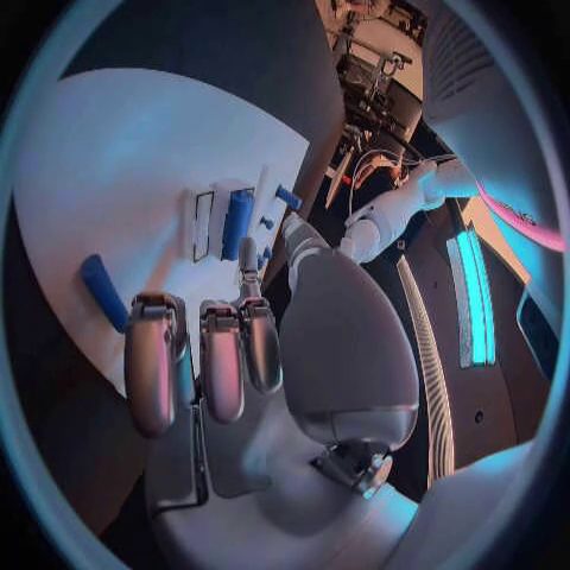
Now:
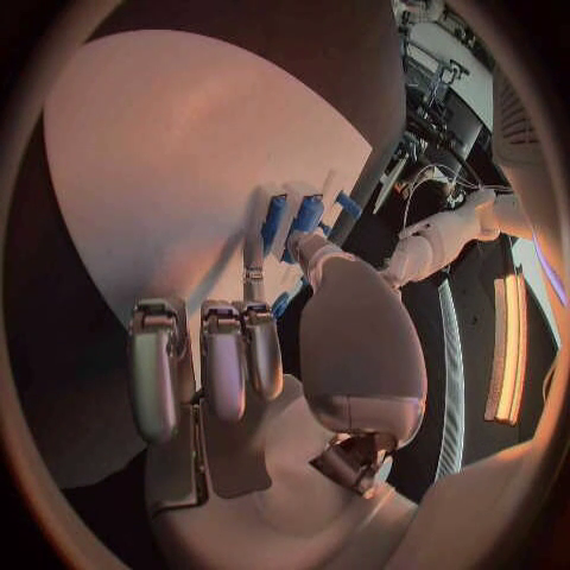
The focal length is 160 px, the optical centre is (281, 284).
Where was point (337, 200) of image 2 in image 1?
[277, 195]
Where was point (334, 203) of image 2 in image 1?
[274, 199]
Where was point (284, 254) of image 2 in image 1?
[224, 252]
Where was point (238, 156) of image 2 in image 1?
[163, 162]
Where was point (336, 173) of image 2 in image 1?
[270, 168]
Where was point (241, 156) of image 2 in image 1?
[167, 162]
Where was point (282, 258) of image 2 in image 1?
[222, 256]
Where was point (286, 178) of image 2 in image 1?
[215, 177]
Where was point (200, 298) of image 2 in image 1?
hidden
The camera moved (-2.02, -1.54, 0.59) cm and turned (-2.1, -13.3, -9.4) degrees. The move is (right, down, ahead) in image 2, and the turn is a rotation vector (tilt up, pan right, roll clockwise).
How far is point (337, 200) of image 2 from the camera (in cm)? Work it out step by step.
Match in image 1: (277, 195)
Lens distortion: too large to triangulate
Depth by eye ≈ 23.2 cm
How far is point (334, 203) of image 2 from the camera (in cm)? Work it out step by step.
Match in image 1: (274, 199)
Lens distortion: too large to triangulate
Depth by eye ≈ 24.8 cm
